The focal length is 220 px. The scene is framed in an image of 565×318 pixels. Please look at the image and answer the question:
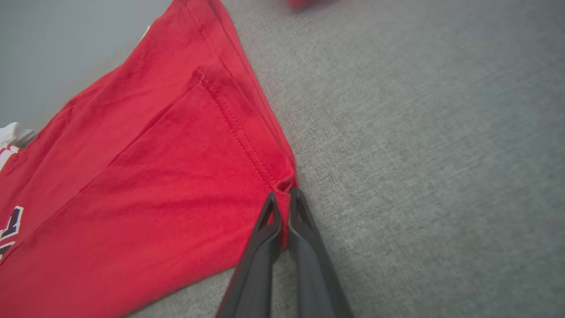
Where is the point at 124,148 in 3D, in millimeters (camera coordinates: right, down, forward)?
(-104, -19, 142)

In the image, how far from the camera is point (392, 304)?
73mm

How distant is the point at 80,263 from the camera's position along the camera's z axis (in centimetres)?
13.2

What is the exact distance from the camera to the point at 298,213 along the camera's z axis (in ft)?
0.283

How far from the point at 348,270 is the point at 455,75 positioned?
92 mm

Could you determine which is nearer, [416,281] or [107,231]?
[416,281]

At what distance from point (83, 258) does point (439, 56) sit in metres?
0.225

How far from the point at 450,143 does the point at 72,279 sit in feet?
0.703

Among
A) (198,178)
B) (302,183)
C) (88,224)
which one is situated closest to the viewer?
(302,183)

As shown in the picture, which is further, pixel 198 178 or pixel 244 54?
pixel 244 54

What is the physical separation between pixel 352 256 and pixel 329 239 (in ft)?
0.033

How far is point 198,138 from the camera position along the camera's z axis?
0.126 meters

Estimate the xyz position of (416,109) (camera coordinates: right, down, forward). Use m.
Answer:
(0.056, -0.028, 0.090)

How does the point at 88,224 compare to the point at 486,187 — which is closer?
the point at 486,187

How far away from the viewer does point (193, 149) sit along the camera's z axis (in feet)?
0.411

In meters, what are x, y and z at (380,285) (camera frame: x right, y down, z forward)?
(0.034, 0.038, 0.076)

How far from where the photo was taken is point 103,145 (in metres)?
0.160

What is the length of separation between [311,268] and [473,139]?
7.6 cm

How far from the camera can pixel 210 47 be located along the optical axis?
0.151m

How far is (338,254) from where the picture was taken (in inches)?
3.30

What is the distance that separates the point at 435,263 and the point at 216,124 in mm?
119

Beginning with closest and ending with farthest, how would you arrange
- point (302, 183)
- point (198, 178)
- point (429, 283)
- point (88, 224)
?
1. point (429, 283)
2. point (302, 183)
3. point (198, 178)
4. point (88, 224)

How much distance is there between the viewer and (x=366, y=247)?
8.1cm
